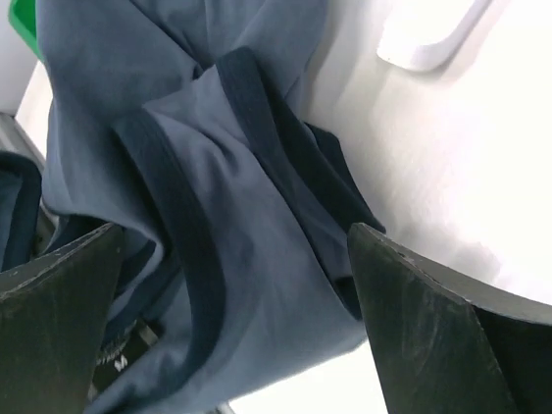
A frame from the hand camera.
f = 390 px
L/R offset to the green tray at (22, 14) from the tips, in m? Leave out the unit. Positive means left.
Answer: 0.210
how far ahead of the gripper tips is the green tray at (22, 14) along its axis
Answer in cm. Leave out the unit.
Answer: 27.8
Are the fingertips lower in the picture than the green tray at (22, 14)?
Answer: yes
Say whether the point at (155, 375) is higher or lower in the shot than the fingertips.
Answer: lower
